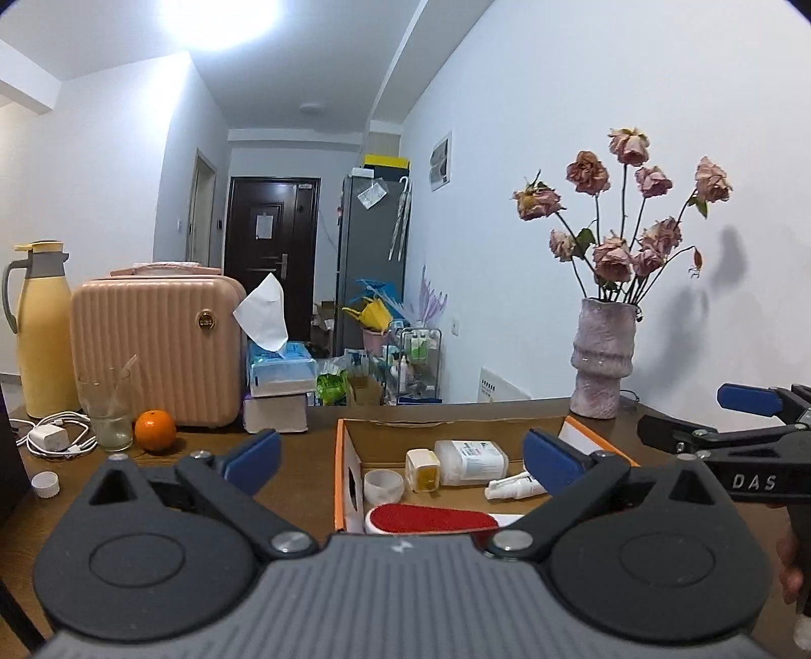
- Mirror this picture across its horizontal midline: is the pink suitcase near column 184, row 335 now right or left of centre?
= left
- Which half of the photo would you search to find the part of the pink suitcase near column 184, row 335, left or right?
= left
